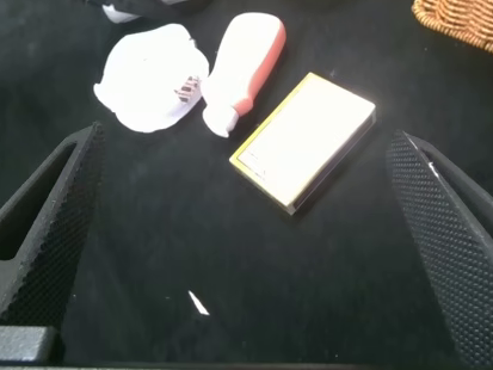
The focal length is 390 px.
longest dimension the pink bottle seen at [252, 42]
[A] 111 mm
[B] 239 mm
A

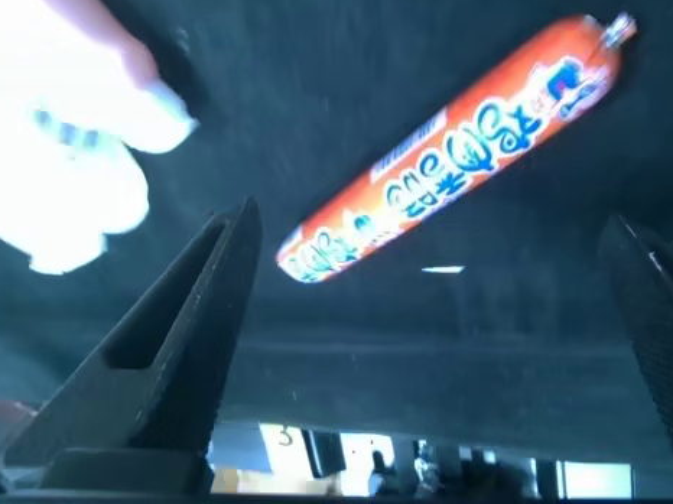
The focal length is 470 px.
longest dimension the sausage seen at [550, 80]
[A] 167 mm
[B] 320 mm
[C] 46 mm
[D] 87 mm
A

